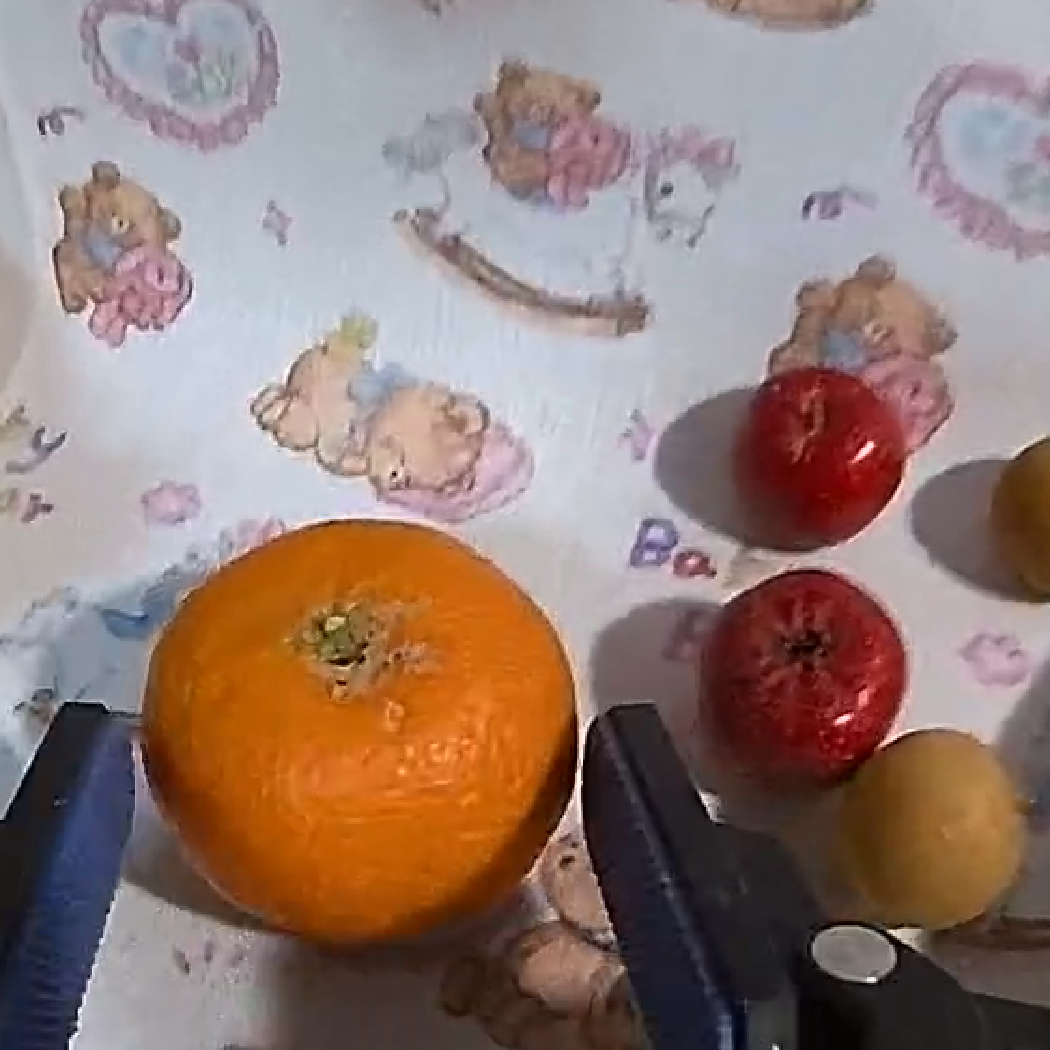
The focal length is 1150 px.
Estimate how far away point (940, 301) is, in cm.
15.6
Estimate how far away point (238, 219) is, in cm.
19.7
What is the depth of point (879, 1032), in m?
0.06
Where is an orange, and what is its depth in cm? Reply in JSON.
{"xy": [359, 729], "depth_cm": 11.1}
